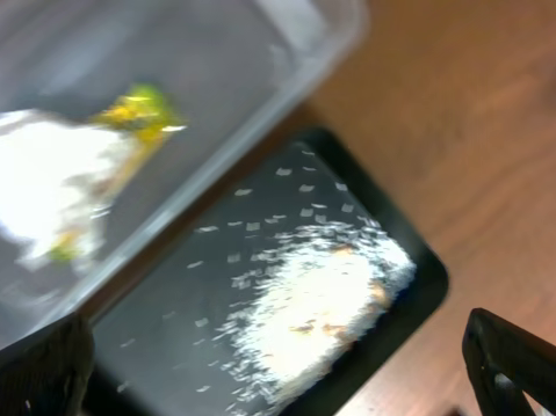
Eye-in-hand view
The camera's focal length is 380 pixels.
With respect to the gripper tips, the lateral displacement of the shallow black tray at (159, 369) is 9 cm to the left.
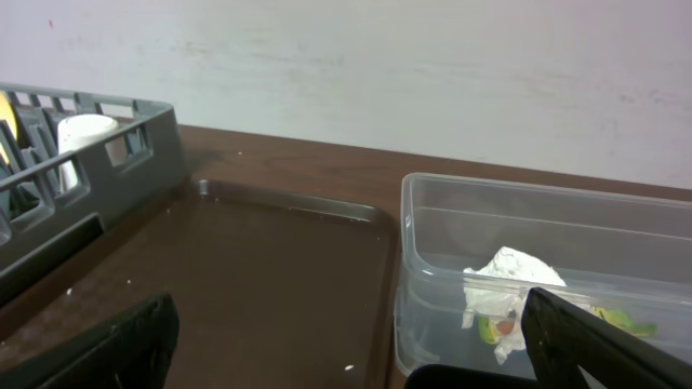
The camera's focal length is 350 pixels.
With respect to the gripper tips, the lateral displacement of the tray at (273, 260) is 7 cm to the left.
